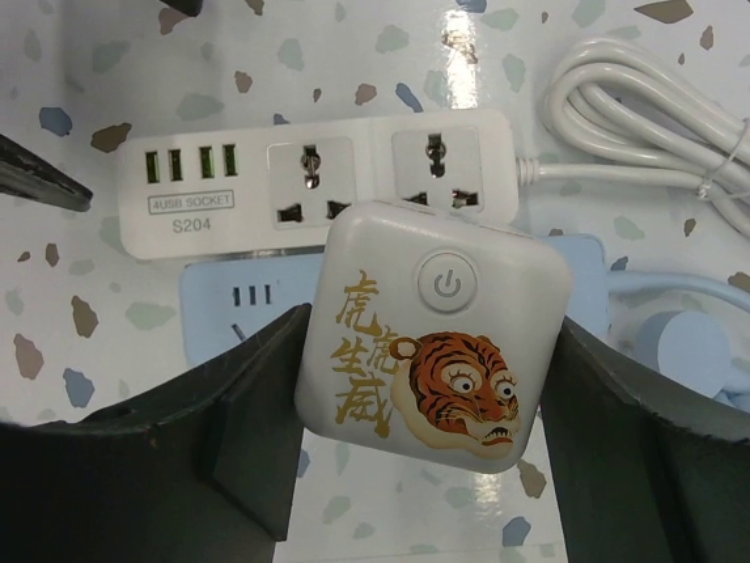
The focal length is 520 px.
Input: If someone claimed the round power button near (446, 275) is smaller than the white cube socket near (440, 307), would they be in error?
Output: No.
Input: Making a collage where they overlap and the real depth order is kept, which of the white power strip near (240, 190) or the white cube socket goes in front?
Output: The white cube socket.
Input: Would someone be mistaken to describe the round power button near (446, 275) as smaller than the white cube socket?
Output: No.
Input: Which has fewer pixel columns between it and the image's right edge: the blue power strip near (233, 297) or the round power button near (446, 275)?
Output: The round power button.
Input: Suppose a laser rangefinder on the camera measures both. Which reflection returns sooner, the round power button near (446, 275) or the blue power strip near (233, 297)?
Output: The round power button.
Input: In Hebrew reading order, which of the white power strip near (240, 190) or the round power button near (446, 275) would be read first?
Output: The round power button.
